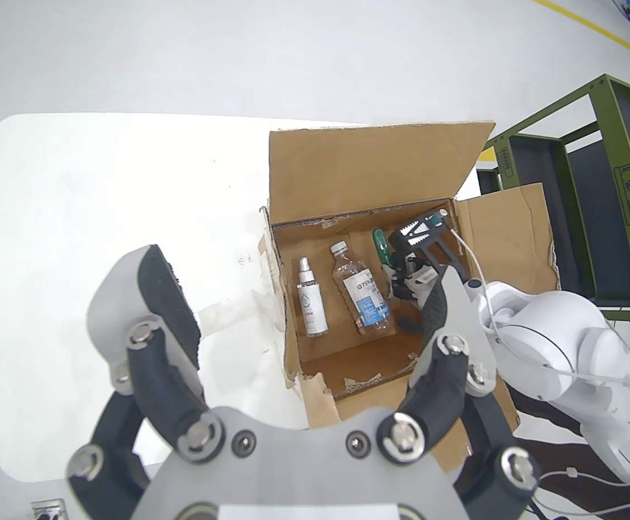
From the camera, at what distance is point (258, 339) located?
479mm

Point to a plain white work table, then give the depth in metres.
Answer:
(94, 180), 0.420 metres

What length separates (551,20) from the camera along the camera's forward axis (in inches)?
81.30

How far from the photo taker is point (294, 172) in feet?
0.961

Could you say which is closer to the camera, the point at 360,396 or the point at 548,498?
the point at 360,396

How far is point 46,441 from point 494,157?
1.935 metres

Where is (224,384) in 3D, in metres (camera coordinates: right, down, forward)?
(-0.155, 0.213, 0.453)

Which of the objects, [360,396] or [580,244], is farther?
[580,244]

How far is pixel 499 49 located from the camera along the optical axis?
1.757m

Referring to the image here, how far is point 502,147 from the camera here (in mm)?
974

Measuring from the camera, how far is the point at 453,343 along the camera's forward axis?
86 mm

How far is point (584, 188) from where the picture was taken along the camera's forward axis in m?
1.084

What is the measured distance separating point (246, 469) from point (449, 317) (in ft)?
0.255

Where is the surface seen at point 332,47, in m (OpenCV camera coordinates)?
(0.094, -1.090, 1.323)

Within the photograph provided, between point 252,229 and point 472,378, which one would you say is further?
point 252,229

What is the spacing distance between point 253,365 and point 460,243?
406 millimetres

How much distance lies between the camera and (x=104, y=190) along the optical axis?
42.3 centimetres

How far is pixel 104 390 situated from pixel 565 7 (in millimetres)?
4160
